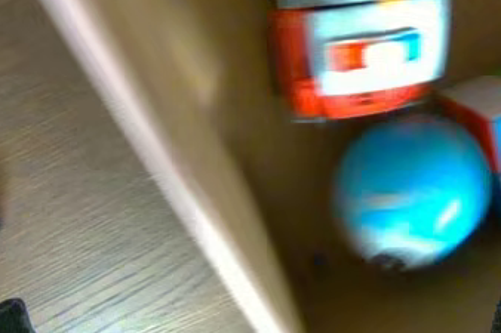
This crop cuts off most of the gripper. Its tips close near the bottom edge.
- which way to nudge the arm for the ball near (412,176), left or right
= right
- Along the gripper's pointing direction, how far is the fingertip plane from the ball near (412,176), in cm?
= 9.2
